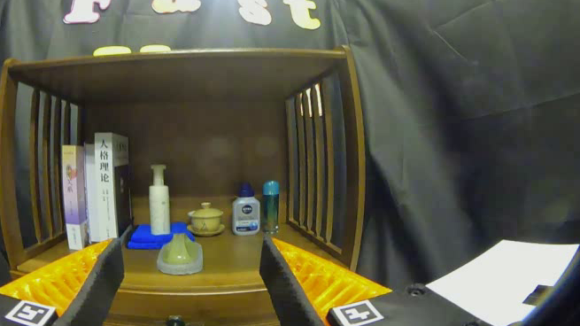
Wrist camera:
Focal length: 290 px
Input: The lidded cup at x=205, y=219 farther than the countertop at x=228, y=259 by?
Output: About 0.109 m
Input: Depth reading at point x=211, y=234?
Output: About 0.612 m
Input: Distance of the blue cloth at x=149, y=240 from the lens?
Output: About 0.505 m
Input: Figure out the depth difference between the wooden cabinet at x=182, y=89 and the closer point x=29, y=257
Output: About 0.225 m
